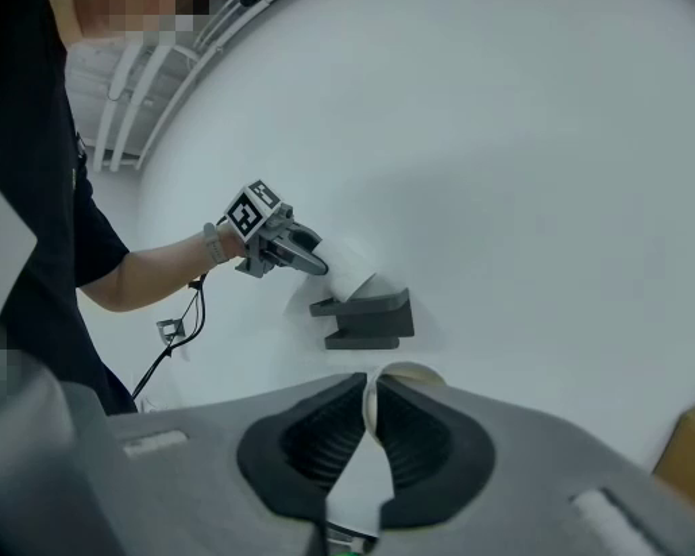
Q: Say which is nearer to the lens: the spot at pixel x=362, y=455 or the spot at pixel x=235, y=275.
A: The spot at pixel x=362, y=455.
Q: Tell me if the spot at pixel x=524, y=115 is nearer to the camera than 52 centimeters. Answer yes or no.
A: Yes.
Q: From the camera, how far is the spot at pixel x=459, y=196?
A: 32 centimeters.
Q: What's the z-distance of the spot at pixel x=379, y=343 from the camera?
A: 33 centimeters.
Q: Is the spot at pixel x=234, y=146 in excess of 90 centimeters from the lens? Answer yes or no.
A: No.
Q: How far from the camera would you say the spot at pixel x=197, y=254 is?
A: 34 centimeters.
